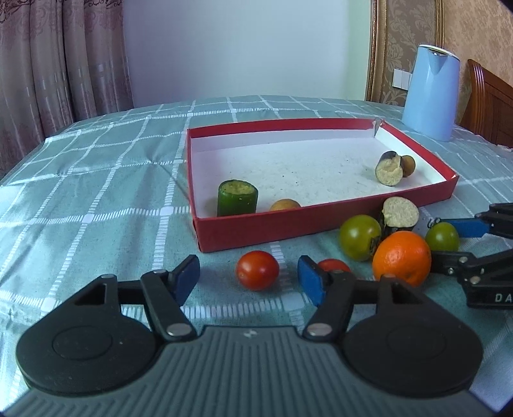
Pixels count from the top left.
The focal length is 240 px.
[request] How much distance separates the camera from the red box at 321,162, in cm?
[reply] 28.8
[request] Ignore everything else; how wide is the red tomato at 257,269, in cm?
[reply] 2.6
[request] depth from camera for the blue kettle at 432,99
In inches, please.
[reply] 15.9
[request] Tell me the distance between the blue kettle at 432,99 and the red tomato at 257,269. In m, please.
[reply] 0.578
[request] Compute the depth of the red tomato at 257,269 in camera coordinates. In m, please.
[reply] 0.140
